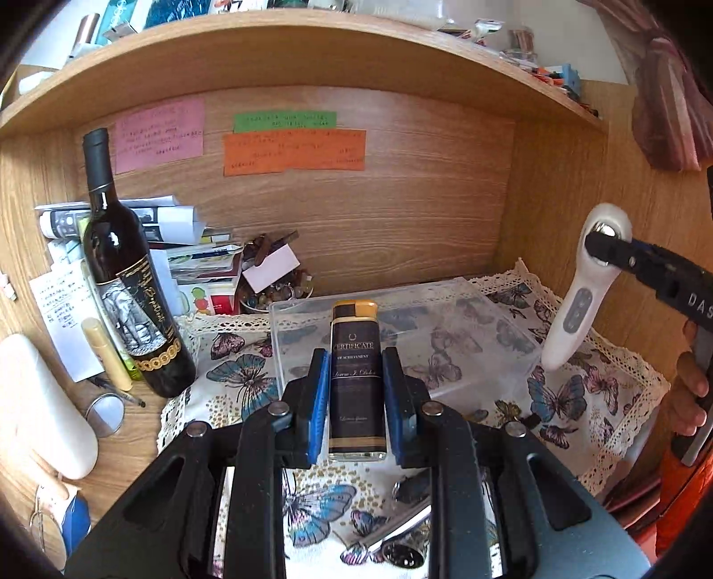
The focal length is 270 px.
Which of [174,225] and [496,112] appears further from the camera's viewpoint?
[496,112]

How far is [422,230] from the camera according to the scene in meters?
0.47

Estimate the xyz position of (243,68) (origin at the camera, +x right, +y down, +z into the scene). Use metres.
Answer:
(-0.113, -0.218, 0.189)

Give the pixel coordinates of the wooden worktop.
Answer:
[129,445]

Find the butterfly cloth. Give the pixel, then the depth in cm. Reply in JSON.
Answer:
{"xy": [250, 378], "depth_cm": 27.3}

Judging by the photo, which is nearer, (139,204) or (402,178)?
(139,204)

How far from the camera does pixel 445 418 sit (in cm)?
7.1

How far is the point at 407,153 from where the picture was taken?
0.40 m

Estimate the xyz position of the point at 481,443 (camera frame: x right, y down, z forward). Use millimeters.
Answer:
(36, 46, 65)

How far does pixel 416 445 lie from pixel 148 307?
0.25 m

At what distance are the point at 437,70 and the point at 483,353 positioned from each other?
1.123ft

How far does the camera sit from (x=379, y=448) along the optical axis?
3.55 inches

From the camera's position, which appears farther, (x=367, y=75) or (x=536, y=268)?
(x=536, y=268)

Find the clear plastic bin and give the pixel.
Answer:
(446,329)

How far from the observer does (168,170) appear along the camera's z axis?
29.2 centimetres

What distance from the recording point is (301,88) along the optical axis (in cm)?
29.8

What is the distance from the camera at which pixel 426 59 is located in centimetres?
17.3

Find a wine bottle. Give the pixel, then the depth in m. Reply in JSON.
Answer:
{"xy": [134, 285], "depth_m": 0.184}

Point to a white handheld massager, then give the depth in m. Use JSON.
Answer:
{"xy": [579, 298], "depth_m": 0.154}

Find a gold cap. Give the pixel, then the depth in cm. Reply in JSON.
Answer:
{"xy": [365, 309], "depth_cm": 13.5}

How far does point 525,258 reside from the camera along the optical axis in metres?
0.47

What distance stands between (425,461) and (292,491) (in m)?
0.17

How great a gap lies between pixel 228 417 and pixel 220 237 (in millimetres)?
221
